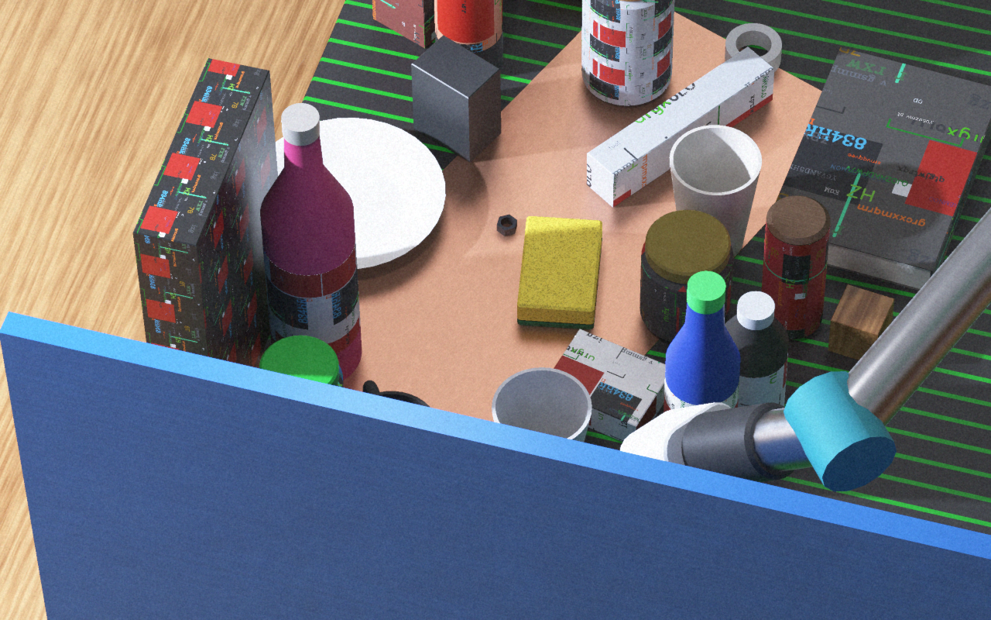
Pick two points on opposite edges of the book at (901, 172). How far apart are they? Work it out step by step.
Actual size ≈ 15.4 cm
Endpoints: (803, 135), (966, 198)
Size in the image = √((966 − 803)² + (198 − 135)²) = 175 px
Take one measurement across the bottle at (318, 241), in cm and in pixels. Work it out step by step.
Actual size ≈ 7.5 cm
Endpoints: (262, 245), (354, 239)
Size in the image = √((354 − 262)² + (245 − 239)²) = 92 px
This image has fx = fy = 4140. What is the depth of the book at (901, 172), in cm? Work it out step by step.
Distance = focal length × actual size ÷ size in the image = 4140 × 15.4 ÷ 175 = 364.3 cm
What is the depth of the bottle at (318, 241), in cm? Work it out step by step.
Distance = focal length × actual size ÷ size in the image = 4140 × 7.5 ÷ 92 = 337.5 cm
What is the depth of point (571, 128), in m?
3.65
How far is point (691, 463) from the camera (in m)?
3.09
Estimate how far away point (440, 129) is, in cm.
362.2
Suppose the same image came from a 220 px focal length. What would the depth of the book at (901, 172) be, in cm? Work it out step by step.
Distance = focal length × actual size ÷ size in the image = 220 × 15.4 ÷ 175 = 19.4 cm
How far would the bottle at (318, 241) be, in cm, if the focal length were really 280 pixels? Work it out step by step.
Distance = focal length × actual size ÷ size in the image = 280 × 7.5 ÷ 92 = 22.8 cm
